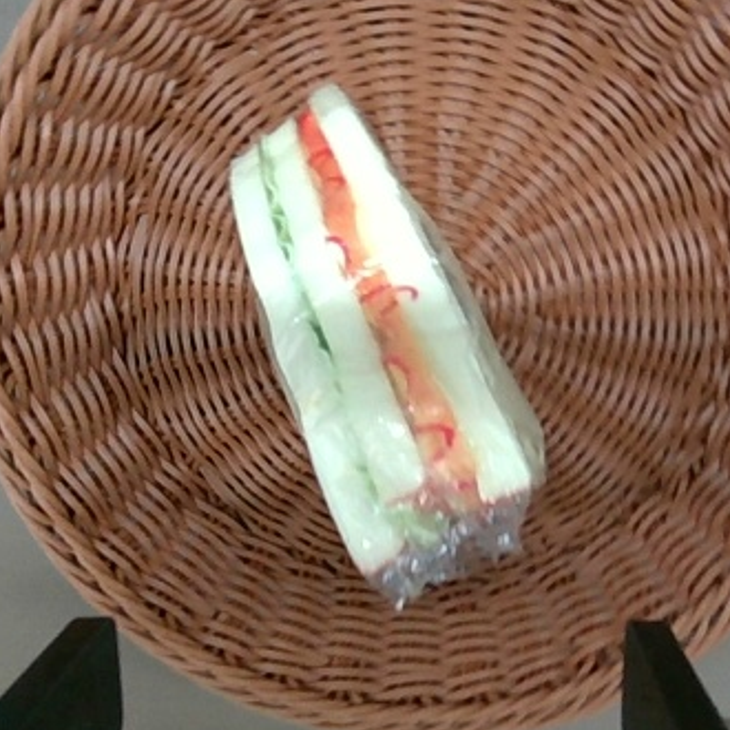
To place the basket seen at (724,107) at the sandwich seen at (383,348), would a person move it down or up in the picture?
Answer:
down
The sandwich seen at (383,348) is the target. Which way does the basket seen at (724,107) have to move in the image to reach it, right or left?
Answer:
left
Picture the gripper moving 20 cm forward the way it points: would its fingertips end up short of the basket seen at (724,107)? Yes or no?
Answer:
no
